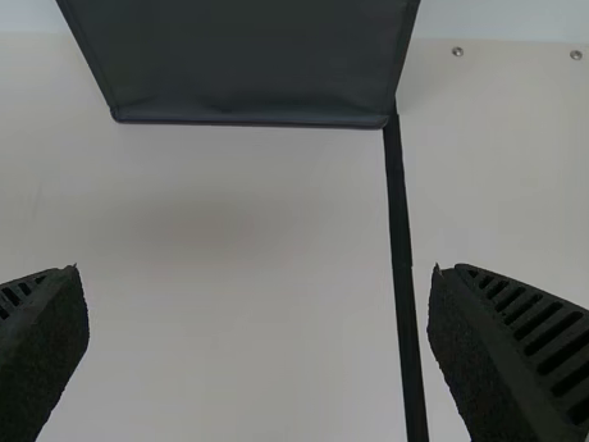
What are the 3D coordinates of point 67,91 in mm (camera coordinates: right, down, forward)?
(-250, -142, 558)

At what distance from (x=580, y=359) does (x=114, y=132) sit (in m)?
0.526

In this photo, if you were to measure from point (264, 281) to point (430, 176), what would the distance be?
205 mm

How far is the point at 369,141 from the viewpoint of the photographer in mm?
538

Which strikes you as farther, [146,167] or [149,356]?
[146,167]

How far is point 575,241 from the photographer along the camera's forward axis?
492mm

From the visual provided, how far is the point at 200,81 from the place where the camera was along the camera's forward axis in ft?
1.617

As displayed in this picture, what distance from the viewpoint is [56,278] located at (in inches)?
4.05

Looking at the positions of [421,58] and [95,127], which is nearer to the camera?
[95,127]

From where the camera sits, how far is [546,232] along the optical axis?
19.48 inches

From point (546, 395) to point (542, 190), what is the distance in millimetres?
499

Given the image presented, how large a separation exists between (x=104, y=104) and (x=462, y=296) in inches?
20.90

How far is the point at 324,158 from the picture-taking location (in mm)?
527

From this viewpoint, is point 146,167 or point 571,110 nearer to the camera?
point 146,167

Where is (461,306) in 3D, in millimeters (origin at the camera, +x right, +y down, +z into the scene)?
(32, 16, 95)

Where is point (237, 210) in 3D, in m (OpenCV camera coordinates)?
(-0.056, -0.010, 0.495)

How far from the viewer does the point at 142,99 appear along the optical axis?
515 millimetres

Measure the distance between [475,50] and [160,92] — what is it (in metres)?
0.370

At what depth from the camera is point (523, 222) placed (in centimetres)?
49.9

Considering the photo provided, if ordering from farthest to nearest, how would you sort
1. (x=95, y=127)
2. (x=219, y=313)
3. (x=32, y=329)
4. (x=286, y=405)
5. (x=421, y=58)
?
(x=421, y=58), (x=95, y=127), (x=219, y=313), (x=286, y=405), (x=32, y=329)

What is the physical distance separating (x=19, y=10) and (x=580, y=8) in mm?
635

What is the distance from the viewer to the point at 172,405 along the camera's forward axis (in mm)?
407

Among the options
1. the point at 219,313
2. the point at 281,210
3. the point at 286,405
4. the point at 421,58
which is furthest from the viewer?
the point at 421,58
